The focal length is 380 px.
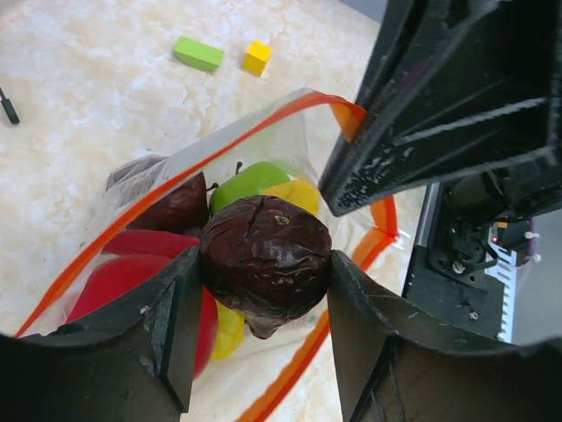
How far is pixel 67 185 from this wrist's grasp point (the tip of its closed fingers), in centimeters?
27.5

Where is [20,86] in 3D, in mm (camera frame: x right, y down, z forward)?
(-261, -125, 365)

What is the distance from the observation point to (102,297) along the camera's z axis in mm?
171

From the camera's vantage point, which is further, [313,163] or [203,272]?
[313,163]

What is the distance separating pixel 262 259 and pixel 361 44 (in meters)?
0.51

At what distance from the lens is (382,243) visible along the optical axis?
18.6 cm

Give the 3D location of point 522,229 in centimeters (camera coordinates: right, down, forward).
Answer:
(30.6, 2.4, 49.1)

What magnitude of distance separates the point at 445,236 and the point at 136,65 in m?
0.40

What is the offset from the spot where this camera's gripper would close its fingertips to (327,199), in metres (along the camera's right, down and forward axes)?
(0.025, -0.024, 0.001)

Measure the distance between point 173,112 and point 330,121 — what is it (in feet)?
0.61

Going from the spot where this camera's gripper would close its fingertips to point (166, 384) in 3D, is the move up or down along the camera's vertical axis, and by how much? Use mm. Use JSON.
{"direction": "down", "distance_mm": 22}

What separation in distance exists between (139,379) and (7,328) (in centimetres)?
29.0

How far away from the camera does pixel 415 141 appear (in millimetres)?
138

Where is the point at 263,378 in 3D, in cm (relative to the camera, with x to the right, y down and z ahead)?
(-1.5, 14.6, 33.1)

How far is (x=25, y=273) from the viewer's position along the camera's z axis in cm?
30.2

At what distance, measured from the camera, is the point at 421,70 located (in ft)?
0.38

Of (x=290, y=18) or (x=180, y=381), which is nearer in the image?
(x=180, y=381)

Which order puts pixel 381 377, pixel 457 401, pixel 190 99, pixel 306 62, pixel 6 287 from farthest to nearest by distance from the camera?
pixel 306 62 → pixel 190 99 → pixel 6 287 → pixel 381 377 → pixel 457 401

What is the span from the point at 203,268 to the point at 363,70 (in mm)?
470

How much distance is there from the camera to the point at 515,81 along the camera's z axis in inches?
4.98

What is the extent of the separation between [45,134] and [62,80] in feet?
0.22

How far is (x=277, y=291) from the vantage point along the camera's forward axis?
0.412ft

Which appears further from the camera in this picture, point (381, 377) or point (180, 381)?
point (180, 381)

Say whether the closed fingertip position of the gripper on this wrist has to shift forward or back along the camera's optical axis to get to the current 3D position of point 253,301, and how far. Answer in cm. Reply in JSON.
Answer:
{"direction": "back", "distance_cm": 2.2}

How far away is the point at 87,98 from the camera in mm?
382

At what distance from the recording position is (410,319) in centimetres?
8.2

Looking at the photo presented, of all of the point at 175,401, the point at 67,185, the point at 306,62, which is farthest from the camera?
the point at 306,62
